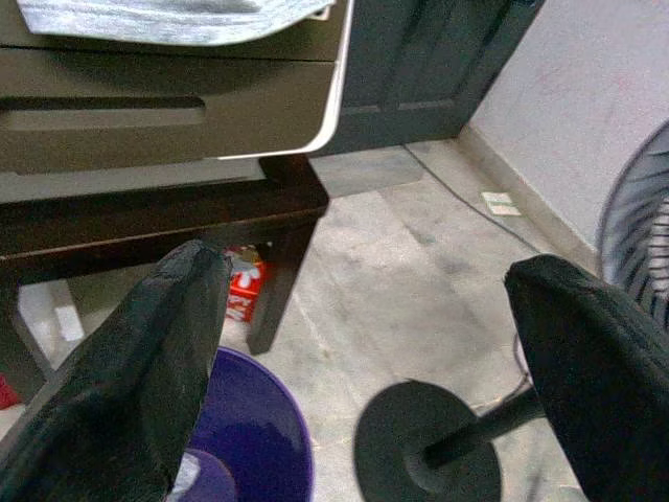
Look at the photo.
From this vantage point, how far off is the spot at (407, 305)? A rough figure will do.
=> About 100 cm.
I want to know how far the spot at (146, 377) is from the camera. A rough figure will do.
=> About 6 cm.
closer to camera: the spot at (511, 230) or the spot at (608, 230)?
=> The spot at (608, 230).
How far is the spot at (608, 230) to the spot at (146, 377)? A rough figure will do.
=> About 38 cm.
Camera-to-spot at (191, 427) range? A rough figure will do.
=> About 8 cm.
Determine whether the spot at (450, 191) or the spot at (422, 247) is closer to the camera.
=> The spot at (422, 247).
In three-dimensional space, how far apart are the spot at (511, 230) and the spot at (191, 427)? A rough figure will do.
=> About 132 cm.
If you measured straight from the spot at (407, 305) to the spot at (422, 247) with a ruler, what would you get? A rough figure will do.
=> About 20 cm.
